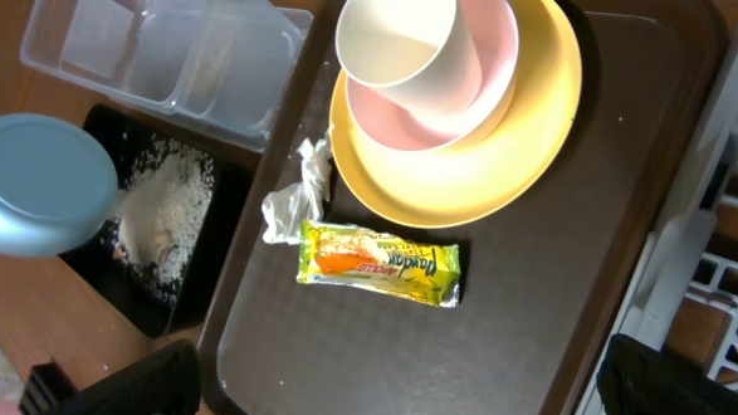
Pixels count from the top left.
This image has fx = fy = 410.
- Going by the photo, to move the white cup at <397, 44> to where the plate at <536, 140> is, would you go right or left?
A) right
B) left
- A
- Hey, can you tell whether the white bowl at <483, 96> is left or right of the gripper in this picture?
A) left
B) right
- B
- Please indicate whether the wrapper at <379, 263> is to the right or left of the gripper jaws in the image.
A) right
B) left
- B
